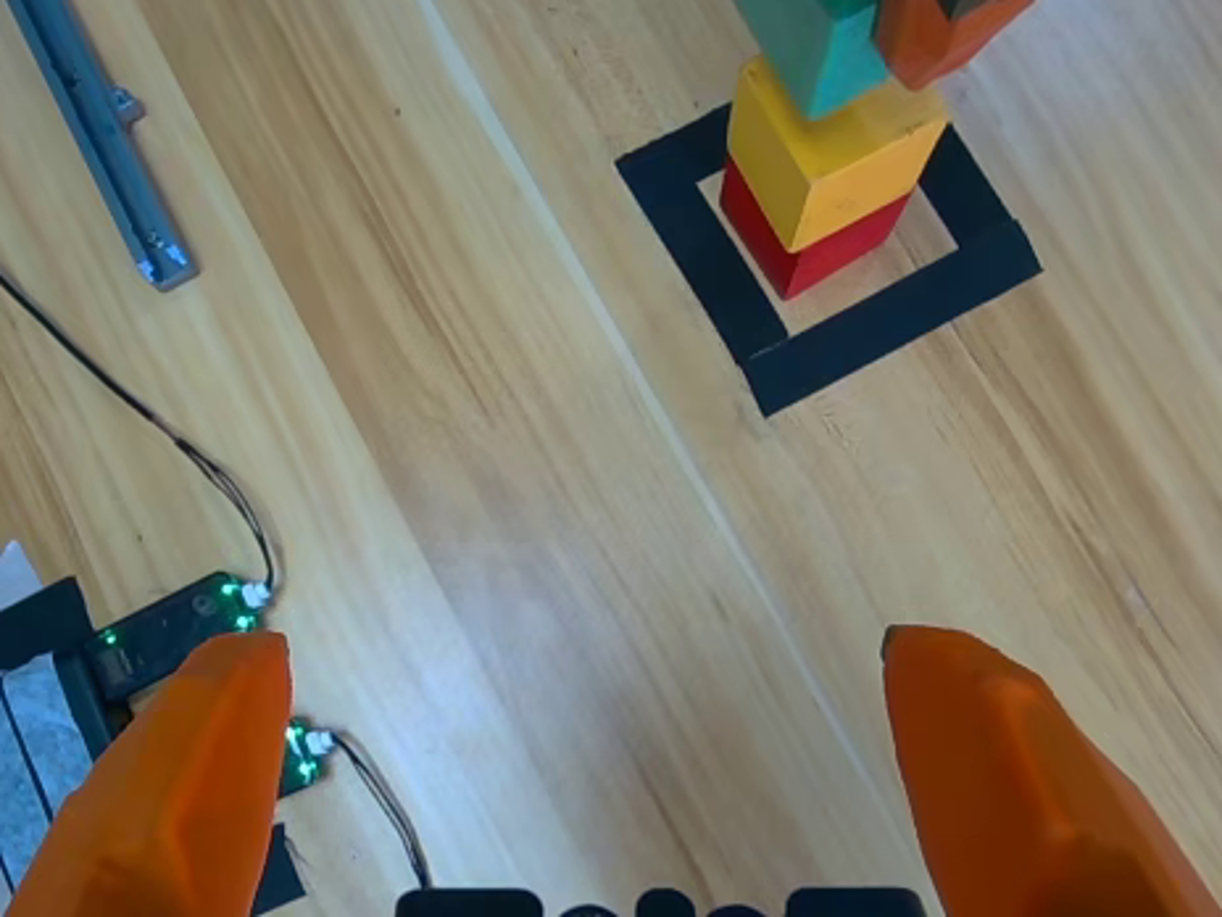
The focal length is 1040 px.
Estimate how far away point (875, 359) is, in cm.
33.5
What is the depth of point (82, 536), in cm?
34.8
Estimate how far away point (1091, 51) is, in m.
0.338
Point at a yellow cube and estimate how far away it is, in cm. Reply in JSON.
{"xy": [820, 175], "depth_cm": 26.0}
